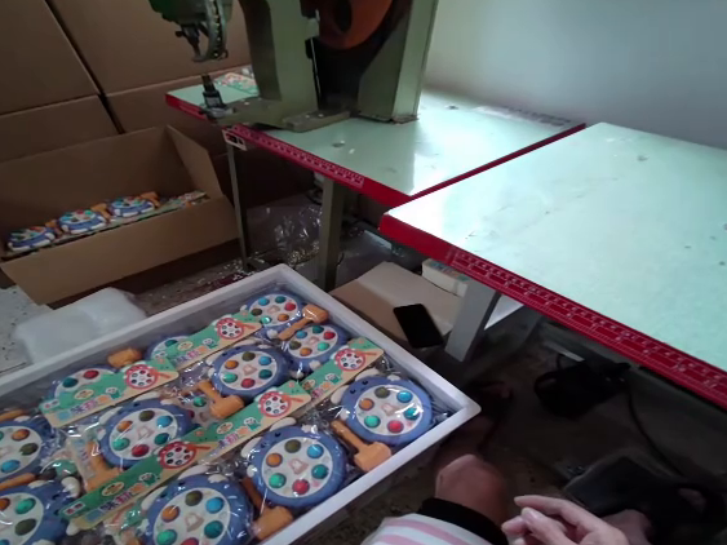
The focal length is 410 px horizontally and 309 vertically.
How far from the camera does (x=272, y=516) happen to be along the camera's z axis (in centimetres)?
54.1

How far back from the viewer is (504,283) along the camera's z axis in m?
0.46

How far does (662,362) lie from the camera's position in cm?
38.0

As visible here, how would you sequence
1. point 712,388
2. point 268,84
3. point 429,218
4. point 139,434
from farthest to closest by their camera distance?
point 268,84 → point 139,434 → point 429,218 → point 712,388

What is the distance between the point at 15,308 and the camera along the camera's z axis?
1.41 metres

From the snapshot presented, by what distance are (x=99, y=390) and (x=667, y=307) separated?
2.952 ft

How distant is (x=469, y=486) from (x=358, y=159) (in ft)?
2.49

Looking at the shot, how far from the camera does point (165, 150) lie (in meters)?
1.50

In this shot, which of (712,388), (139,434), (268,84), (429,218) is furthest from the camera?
(268,84)

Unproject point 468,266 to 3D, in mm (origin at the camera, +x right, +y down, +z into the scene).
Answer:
(121, -8, 491)

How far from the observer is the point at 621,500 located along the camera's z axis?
78.6 cm

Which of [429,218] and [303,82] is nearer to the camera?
[429,218]

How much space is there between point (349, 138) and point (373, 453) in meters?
0.82

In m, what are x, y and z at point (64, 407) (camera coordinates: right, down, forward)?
(-0.562, 0.335, 0.683)

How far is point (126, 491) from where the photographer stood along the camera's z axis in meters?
0.56

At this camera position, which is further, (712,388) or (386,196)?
(386,196)

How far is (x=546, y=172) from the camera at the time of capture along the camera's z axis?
65.6cm

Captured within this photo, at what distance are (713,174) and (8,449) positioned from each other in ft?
4.20

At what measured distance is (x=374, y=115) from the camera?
3.215 feet

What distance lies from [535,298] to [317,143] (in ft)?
2.22

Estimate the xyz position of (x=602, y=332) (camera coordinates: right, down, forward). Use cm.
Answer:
(23.2, 7.9, 40.8)

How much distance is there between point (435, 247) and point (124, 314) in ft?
2.82
